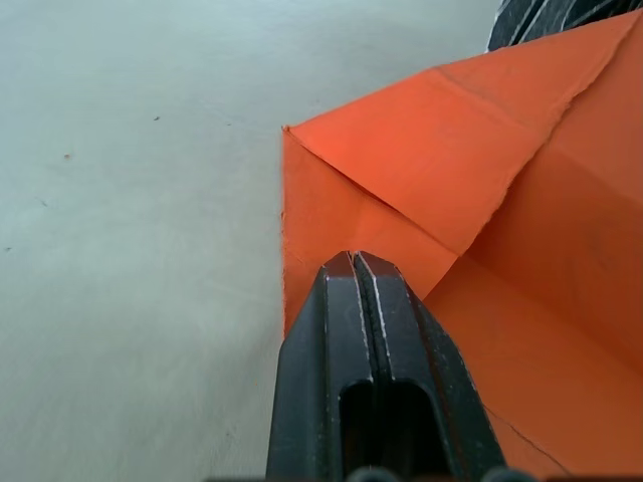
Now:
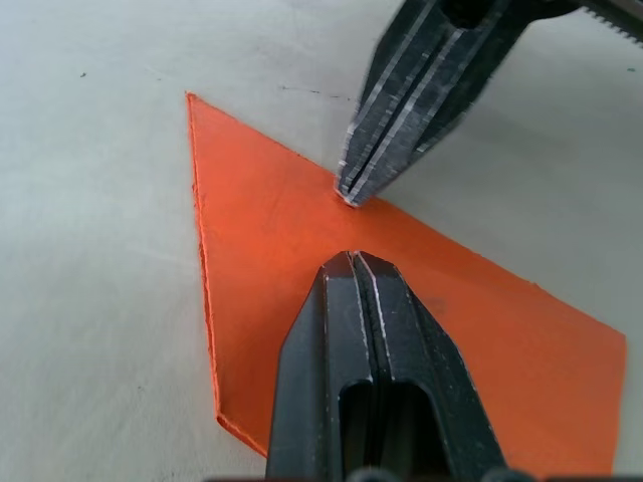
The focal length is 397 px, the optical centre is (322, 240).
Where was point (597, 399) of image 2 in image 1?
out of view
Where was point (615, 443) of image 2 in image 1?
out of view
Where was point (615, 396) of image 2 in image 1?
out of view
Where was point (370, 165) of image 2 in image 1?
moved
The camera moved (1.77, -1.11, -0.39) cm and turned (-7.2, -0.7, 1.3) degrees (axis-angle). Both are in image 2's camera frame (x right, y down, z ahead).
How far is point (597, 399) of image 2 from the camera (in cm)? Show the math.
In image 1: out of view, so can't triangulate
Estimated depth ≈ 9.8 cm
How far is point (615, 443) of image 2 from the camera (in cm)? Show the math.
In image 1: out of view, so can't triangulate
Estimated depth ≈ 9.6 cm
